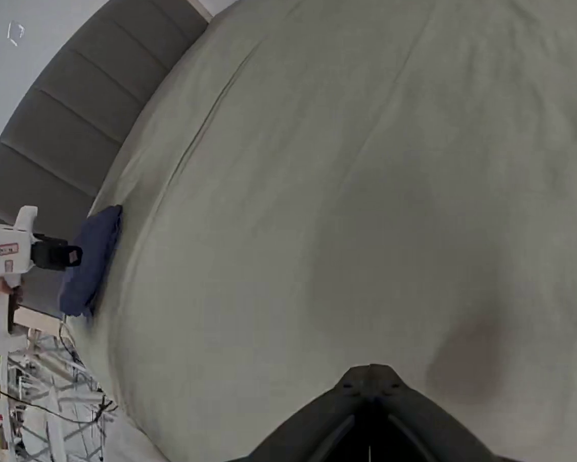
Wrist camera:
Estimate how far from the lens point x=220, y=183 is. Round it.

29 cm

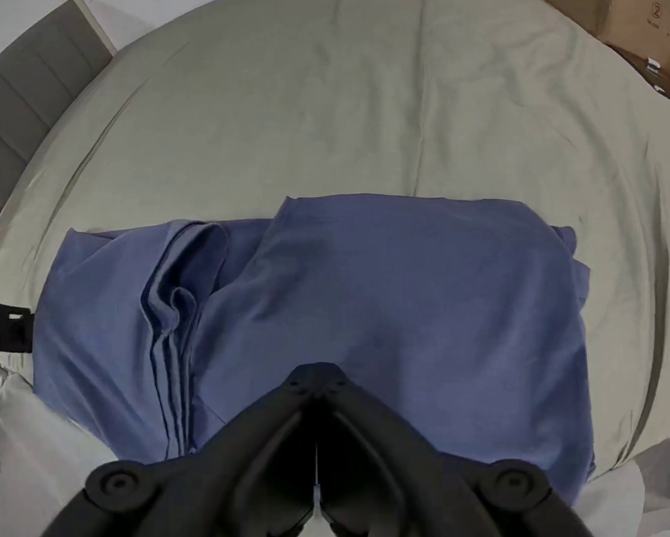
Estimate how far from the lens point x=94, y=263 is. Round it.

17 cm

